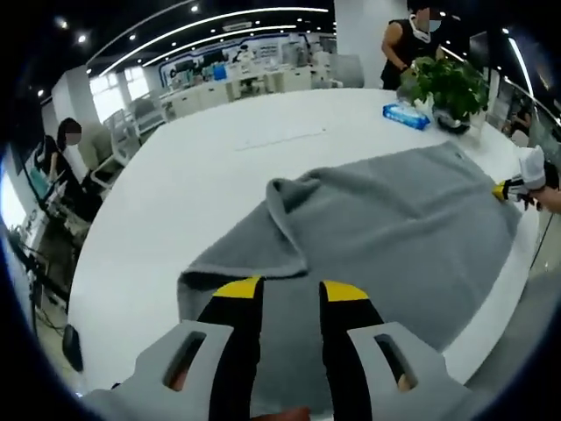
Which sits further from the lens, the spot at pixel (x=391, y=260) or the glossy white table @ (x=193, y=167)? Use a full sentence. Out of the glossy white table @ (x=193, y=167) and the spot at pixel (x=391, y=260), the one further from the camera is the glossy white table @ (x=193, y=167).
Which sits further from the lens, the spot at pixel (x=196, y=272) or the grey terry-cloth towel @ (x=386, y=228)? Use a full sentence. Out of the grey terry-cloth towel @ (x=386, y=228) and the spot at pixel (x=196, y=272), the one further from the camera is the grey terry-cloth towel @ (x=386, y=228).
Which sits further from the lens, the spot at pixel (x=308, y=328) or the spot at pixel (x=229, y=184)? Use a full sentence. Out of the spot at pixel (x=229, y=184) and the spot at pixel (x=308, y=328), the one further from the camera is the spot at pixel (x=229, y=184).
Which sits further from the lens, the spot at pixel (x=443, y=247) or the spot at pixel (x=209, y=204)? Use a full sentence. Out of the spot at pixel (x=209, y=204) and the spot at pixel (x=443, y=247), the one further from the camera is the spot at pixel (x=209, y=204).
